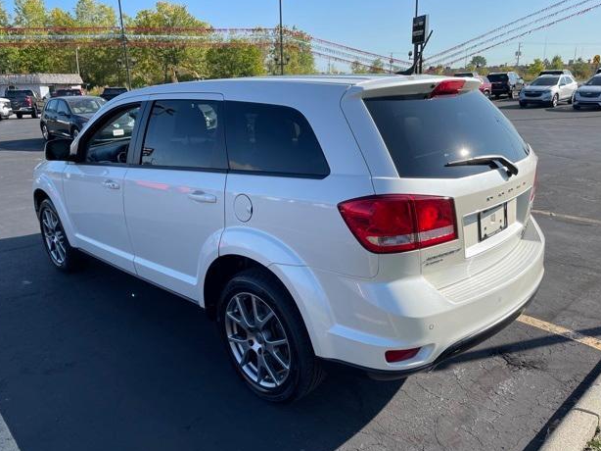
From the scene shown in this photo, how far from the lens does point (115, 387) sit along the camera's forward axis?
3.12 meters

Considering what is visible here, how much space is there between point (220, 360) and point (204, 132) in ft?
5.12

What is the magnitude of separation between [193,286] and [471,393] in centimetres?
187

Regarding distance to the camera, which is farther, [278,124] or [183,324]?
[183,324]

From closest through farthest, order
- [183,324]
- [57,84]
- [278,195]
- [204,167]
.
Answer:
[278,195] < [204,167] < [183,324] < [57,84]

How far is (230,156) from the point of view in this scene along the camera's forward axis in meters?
2.97

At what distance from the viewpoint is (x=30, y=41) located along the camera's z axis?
78.4 m

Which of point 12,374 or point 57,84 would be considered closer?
point 12,374

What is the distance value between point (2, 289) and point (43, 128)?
1552 cm

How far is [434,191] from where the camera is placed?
2312 mm

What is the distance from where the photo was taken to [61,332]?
152 inches

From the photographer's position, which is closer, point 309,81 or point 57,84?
point 309,81

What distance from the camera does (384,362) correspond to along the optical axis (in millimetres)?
2355

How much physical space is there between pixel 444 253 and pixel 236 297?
1.27 metres

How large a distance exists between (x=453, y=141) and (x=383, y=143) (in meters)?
0.49

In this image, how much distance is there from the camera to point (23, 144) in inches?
722

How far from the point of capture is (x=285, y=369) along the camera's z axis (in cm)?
284

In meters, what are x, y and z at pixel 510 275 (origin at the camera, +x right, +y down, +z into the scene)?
(1.17, 0.27, 2.75)

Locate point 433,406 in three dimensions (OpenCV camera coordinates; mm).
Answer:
(778, 1059, 2897)

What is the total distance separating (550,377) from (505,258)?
92cm

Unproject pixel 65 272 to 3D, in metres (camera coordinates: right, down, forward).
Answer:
(-2.43, 0.48, 5.10)

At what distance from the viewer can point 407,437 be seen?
8.69ft

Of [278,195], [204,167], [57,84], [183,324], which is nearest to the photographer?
[278,195]
